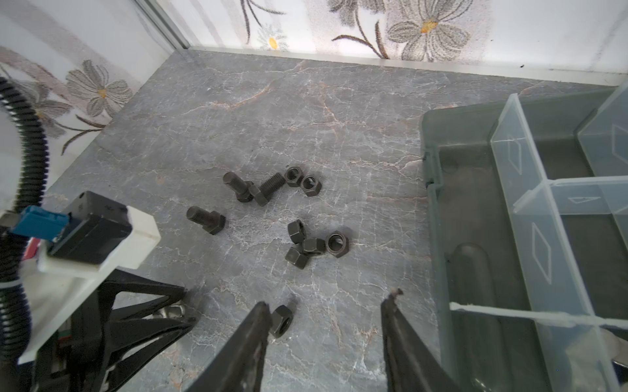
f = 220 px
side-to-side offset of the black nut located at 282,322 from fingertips 32 millimetres to the left, roughly.
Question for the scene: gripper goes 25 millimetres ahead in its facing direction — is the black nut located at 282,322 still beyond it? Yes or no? Yes.
